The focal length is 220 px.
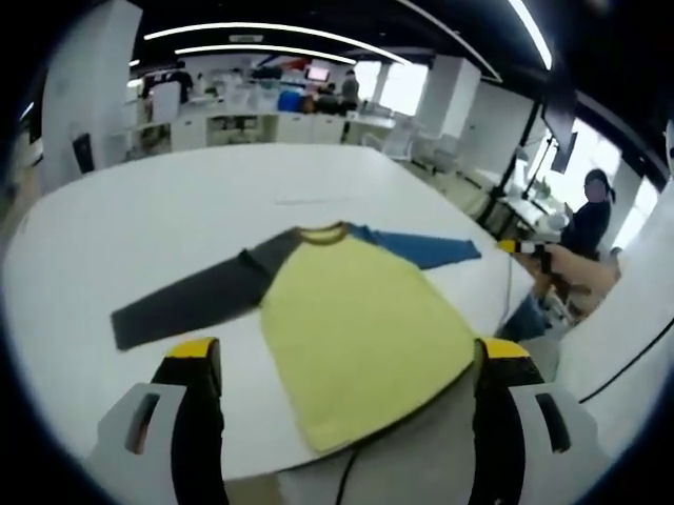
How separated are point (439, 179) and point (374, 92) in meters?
5.069

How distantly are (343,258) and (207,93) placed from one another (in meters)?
5.525

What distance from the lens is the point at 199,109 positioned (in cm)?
178.9

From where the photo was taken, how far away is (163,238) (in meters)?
0.391

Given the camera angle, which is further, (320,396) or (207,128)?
(207,128)

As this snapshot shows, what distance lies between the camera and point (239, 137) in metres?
3.426

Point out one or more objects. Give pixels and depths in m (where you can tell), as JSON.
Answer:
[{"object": "seated person", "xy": [585, 226]}, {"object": "white table", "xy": [212, 200], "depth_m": 0.543}, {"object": "whole shirt", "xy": [353, 322], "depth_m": 0.361}, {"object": "table stand desks", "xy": [253, 124]}]

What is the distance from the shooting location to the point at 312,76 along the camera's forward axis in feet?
13.203

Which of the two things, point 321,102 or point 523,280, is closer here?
point 523,280

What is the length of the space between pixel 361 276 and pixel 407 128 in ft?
7.962

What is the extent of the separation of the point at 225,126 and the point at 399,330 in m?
5.125

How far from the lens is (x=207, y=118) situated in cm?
165.5

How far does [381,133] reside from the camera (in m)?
2.785

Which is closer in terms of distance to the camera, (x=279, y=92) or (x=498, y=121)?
(x=279, y=92)

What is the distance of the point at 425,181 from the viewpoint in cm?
350.2

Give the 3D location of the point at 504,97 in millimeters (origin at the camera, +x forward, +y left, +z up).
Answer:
(3073, -3434, 3225)

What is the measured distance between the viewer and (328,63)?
6.635 metres

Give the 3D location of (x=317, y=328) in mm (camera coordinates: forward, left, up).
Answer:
(337, 45, -131)
